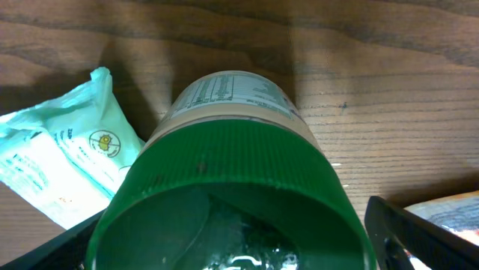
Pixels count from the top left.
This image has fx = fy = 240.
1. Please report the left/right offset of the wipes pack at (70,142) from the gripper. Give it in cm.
Left 7.1 cm.
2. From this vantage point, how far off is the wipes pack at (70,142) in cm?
Approx. 10.3 cm.
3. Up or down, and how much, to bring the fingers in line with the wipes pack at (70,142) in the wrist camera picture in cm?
Up 2.5 cm.
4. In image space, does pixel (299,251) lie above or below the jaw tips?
Below.
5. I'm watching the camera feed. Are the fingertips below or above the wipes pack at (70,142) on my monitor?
Below.
